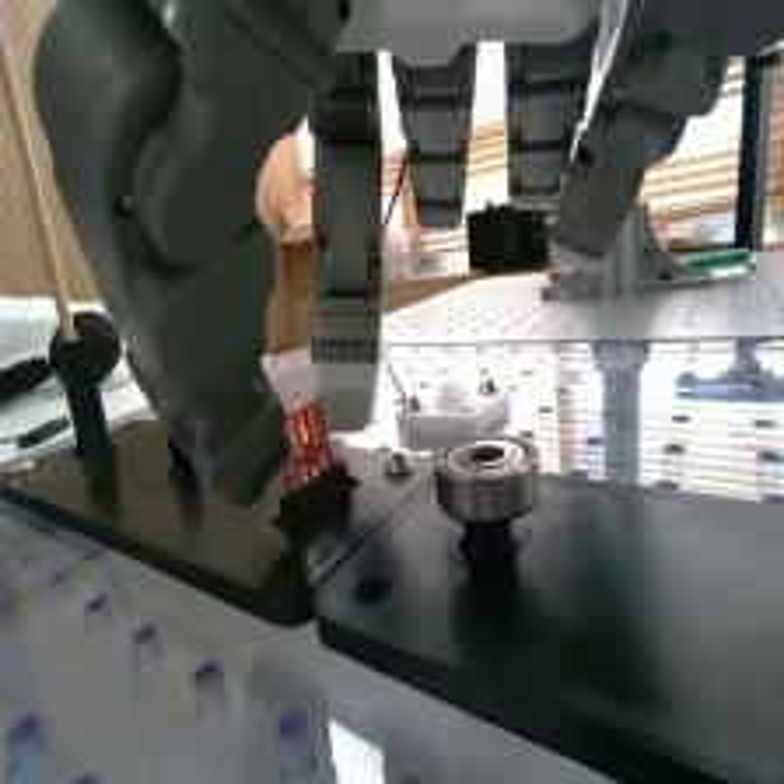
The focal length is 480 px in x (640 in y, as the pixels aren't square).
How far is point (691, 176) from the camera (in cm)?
217.0
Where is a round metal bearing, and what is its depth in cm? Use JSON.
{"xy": [495, 477], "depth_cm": 10.0}
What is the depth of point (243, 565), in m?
0.120
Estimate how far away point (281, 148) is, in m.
3.399
